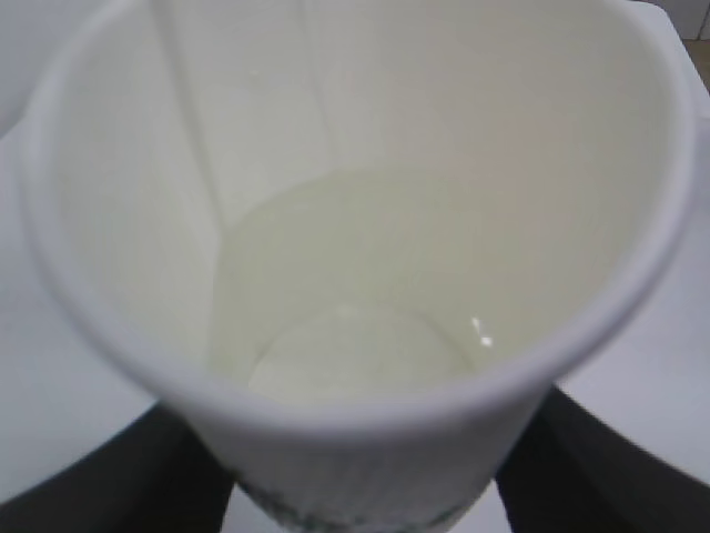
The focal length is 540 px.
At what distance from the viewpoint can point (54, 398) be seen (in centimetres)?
29.1

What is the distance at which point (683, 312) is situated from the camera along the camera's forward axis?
0.300m

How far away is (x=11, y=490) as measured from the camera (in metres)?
0.258

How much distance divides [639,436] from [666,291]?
9.5 centimetres

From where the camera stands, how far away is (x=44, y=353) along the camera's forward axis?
312 millimetres

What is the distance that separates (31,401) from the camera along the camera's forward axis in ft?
0.956

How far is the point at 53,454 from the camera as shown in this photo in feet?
0.883

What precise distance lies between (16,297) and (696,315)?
400 millimetres

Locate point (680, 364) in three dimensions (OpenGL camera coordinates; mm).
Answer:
(164, -59, -278)

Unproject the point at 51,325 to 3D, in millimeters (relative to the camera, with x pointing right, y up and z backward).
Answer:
(-180, -46, -327)

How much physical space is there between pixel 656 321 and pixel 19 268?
390 mm

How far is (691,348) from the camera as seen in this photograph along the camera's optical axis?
11.19 inches

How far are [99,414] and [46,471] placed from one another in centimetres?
3.3

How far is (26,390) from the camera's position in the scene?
0.297m

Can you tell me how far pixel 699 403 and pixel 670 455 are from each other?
3.4 centimetres

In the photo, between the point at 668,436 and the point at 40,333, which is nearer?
the point at 668,436

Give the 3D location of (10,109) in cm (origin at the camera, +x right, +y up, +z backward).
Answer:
(-31.9, 12.9, -50.9)

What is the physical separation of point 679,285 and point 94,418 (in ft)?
1.067

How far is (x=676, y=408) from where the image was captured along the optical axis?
0.861 ft
